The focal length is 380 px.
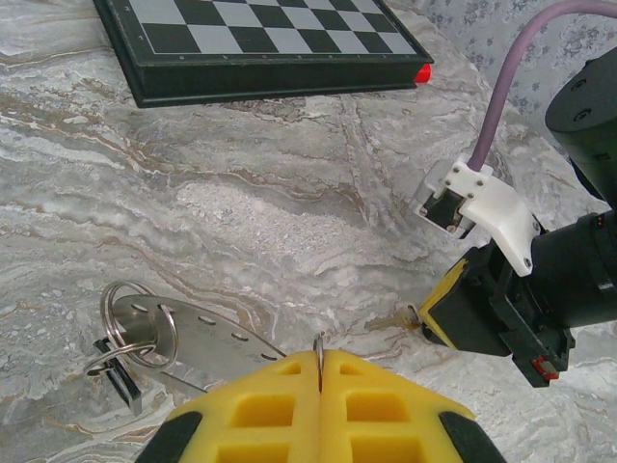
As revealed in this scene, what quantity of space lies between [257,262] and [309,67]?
22.1cm

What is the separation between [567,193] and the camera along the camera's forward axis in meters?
0.505

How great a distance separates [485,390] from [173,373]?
237mm

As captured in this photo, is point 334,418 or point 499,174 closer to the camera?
point 334,418

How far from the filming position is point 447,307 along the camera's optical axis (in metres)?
0.251

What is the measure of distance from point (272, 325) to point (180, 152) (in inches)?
6.45

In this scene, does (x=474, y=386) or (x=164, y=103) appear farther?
(x=164, y=103)

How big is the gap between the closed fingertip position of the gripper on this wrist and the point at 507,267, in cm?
16.7

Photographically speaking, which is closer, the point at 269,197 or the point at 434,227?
the point at 269,197

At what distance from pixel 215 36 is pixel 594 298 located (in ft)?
1.171

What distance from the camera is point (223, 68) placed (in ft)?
1.108

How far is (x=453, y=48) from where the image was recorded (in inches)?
24.52

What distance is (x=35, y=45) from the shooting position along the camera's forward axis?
1.058 ft

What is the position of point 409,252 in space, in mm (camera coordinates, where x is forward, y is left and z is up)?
(349, -88, -19)

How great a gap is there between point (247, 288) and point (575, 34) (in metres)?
0.634

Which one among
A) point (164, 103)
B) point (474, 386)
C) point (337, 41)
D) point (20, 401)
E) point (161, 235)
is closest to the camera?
point (20, 401)

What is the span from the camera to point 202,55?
329mm

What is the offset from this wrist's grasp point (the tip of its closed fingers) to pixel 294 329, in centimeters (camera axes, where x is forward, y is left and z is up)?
(17.8, 1.5, -3.5)

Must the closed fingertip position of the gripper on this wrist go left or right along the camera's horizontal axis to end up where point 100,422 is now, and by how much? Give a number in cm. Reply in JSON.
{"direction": "left", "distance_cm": 11.7}

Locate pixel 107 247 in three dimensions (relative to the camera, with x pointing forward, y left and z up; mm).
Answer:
(255, 139, -10)

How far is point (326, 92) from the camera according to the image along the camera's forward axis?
1.406 feet

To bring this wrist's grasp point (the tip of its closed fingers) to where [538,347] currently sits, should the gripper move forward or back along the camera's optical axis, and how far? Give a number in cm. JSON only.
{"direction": "forward", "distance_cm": 10.9}

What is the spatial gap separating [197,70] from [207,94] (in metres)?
0.029

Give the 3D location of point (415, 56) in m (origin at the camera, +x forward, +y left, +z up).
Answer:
(0.469, -0.127, 0.219)

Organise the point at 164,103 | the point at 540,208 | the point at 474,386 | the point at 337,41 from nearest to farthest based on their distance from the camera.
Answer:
1. the point at 474,386
2. the point at 164,103
3. the point at 337,41
4. the point at 540,208

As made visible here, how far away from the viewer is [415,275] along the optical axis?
0.336m

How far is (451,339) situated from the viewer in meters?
0.266
